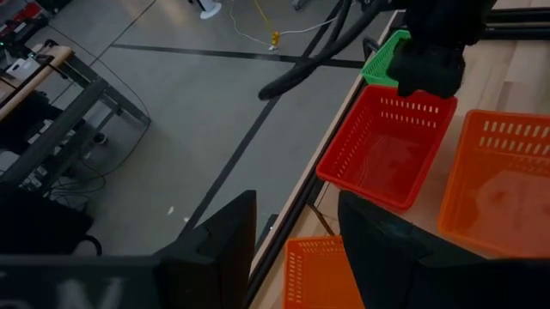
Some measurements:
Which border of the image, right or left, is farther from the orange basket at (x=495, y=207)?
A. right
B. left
B
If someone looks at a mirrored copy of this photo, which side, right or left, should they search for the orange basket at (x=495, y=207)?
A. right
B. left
B
